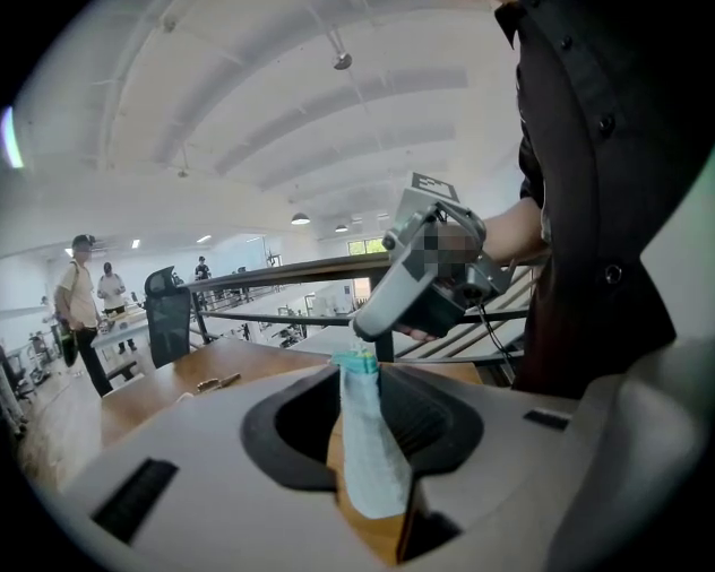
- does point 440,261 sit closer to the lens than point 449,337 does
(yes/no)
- Yes.
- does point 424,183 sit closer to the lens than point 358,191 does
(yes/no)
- Yes.
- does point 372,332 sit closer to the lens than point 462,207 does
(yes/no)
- Yes.
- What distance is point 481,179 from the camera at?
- Its depth is about 3.204 metres.
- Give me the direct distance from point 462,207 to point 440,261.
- They're about 0.065 metres apart.
